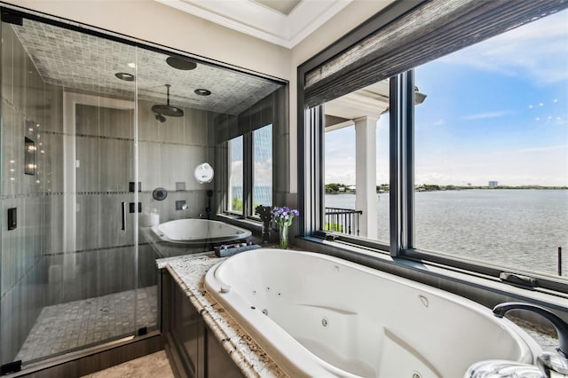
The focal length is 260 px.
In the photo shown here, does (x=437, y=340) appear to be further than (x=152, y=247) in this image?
No

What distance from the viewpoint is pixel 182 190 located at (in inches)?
92.7

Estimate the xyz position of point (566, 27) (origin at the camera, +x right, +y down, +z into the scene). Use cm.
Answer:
(130, -74, 119)

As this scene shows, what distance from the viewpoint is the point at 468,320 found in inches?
46.4

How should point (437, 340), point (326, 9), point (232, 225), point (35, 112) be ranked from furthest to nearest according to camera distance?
1. point (232, 225)
2. point (326, 9)
3. point (35, 112)
4. point (437, 340)

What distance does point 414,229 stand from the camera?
1819 mm

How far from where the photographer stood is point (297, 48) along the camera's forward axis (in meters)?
2.68

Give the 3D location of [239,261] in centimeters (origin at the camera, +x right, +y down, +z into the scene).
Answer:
(-36, 59, 209)

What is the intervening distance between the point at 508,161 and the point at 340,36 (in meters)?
1.54

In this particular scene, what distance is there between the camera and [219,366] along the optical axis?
3.73ft

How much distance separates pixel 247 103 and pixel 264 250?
154 centimetres

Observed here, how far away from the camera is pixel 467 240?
5.34 ft

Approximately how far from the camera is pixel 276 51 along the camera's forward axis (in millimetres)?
2699

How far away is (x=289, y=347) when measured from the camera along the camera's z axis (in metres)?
0.94

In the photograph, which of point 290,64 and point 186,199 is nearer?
point 186,199

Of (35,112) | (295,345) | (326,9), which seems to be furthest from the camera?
(326,9)

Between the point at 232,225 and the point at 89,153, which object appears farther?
the point at 232,225

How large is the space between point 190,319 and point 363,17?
2398 millimetres

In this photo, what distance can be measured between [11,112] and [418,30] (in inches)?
102

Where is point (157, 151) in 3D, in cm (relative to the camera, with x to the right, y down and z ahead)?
(-109, -32, 222)

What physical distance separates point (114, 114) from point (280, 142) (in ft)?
5.09

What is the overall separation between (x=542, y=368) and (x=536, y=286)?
0.66 meters

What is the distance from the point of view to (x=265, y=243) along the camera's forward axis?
2.75 m
